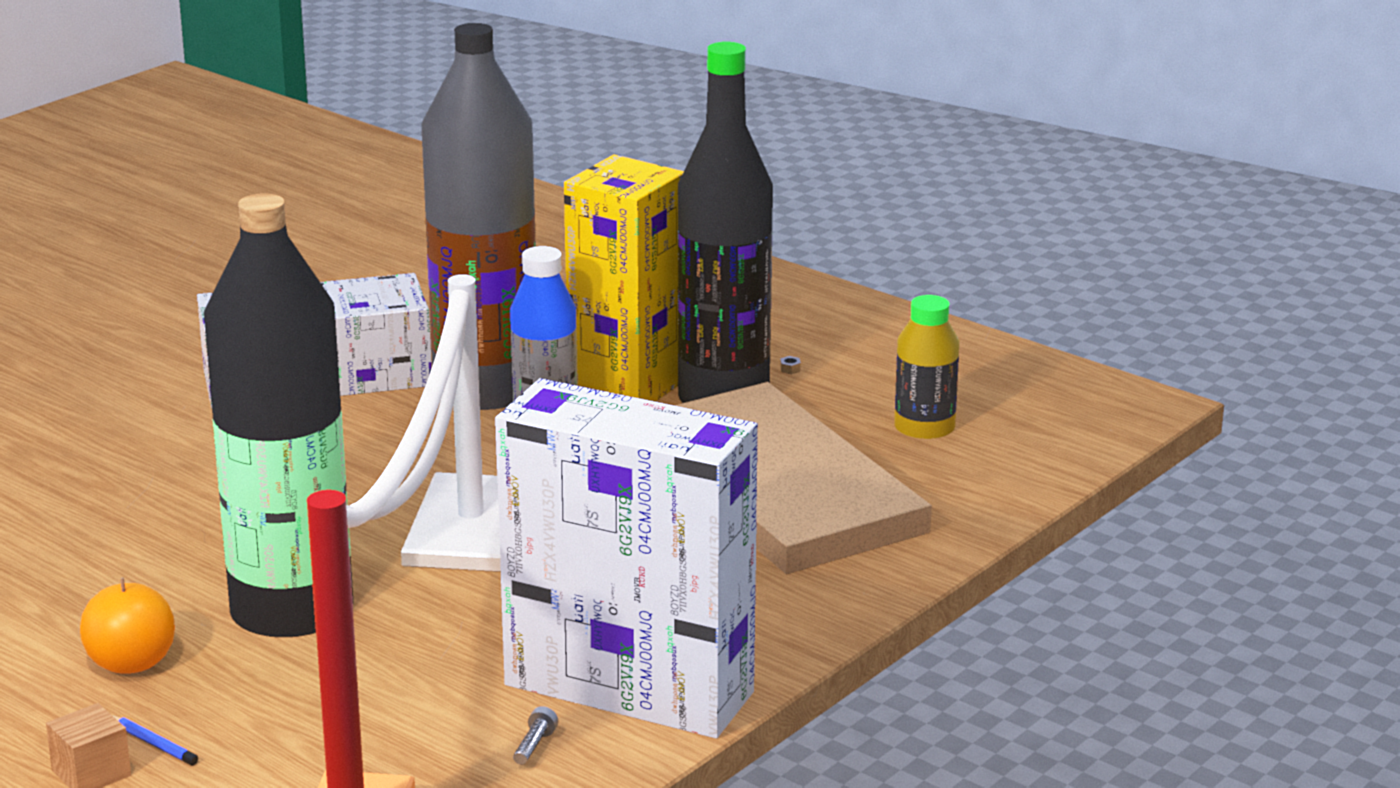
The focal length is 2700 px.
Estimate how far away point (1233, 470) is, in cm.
380.3
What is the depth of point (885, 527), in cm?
199.8
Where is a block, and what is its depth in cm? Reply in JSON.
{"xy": [88, 748], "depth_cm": 170.8}
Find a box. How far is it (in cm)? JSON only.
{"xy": [628, 554], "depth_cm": 174.4}
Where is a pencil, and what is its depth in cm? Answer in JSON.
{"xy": [159, 741], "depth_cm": 176.0}
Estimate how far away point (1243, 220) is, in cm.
461.3
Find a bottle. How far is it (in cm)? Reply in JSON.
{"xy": [478, 201], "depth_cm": 212.2}
